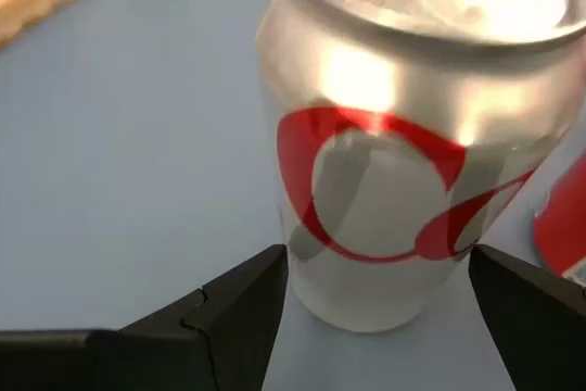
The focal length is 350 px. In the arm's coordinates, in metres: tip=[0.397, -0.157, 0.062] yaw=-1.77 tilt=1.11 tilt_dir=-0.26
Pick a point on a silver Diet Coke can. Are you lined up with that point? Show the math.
Silver Diet Coke can: at (408, 163)
Spot straight below the gripper: (378, 260)
Error right in the picture ≈ -0.004 m
Error up in the picture ≈ -0.011 m (as if seen from straight overhead; perspective puts the point's pixel above the landing spot)
Picture right, in the arm's axes = (cos(yaw), sin(yaw)) = (cos(-1.77), sin(-1.77)) = (-0.198, -0.980)
Picture up, in the arm's axes = (-sin(yaw), cos(yaw)) = (0.980, -0.198)
Move = error right × picture right + error up × picture up = -0.004 × (-0.198, -0.980) + (-0.011) × (0.980, -0.198) = (-0.010, 0.006) m
Goal = tip + move = (0.397, -0.157) + (-0.010, 0.006) = (0.387, -0.151) m
Distance to move = √((-0.010)² + 0.006²) = 0.012 m
Lined up (within 0.02 m)? 0.012 < 0.02, so yes
